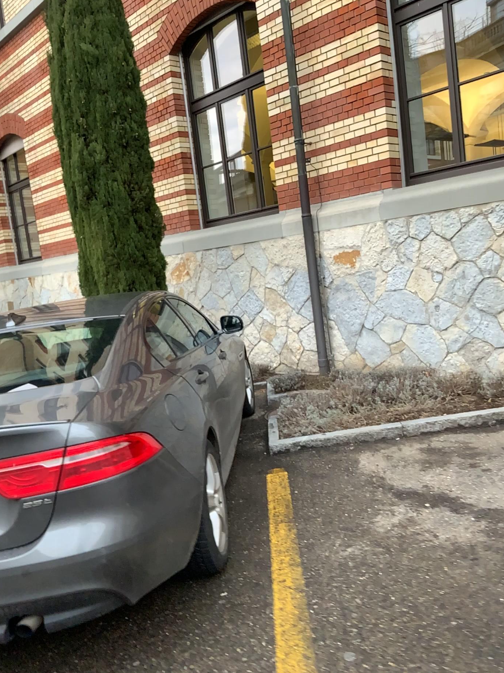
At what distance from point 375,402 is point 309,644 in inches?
109

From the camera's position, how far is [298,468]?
4.08 metres

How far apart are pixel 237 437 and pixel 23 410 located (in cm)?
271

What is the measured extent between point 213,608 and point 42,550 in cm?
86

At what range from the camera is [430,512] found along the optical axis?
310 cm

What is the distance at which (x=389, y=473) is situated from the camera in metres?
3.70

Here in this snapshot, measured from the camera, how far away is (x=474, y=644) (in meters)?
2.07

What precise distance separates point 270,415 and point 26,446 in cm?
291

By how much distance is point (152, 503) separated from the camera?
223cm

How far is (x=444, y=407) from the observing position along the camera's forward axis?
15.3 feet

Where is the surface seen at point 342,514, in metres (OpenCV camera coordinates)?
(0.49, 0.98, 3.23)

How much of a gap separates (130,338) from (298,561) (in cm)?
133

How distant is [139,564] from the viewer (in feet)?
7.25

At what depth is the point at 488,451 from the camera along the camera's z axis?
3.76 metres

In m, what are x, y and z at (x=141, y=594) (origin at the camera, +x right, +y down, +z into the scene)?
(-0.47, 1.09, 2.51)

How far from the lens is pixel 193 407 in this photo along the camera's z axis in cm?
274

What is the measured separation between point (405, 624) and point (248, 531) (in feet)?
3.70

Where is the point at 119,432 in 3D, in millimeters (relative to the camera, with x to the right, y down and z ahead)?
(-532, 386, 2372)
